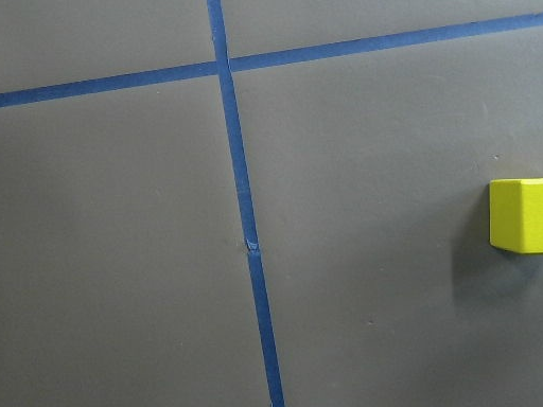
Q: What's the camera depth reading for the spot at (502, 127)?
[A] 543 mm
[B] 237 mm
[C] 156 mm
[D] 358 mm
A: [D]
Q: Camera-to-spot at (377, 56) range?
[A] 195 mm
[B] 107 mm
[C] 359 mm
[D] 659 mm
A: [C]
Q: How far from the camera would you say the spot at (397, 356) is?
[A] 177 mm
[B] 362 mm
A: [B]
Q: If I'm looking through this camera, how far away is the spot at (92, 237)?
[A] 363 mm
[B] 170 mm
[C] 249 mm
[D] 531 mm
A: [A]
